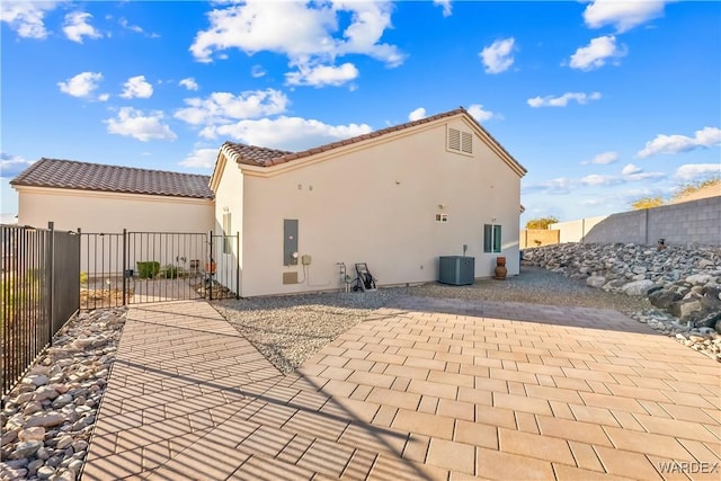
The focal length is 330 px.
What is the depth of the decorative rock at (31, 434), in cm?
285.9
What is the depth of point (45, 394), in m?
3.62
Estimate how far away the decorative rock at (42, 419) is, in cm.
311.2
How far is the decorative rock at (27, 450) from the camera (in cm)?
270.5
